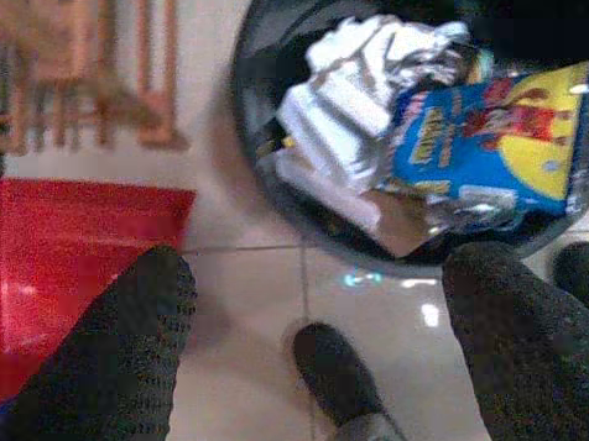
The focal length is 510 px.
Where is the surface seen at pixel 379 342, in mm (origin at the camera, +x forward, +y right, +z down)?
(603, 101, 147)

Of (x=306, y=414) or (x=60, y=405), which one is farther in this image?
(x=306, y=414)

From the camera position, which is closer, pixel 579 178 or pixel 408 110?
pixel 579 178

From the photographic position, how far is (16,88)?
57.4 centimetres

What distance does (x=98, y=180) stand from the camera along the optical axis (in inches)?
24.29

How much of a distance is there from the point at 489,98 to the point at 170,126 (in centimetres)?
36.4

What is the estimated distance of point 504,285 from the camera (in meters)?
0.081

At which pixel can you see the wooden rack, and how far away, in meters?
(27,38), 0.308 meters

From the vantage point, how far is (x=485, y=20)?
18.68 inches

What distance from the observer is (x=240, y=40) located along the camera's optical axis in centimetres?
36.7

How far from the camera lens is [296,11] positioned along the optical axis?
1.403 ft

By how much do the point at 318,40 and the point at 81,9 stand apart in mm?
214

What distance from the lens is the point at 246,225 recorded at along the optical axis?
2.017ft

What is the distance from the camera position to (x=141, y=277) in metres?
0.086

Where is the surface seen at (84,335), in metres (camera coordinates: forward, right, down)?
(0.071, -0.030, 0.017)

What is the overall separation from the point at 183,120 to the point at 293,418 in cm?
38.3

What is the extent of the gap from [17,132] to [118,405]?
0.614 m
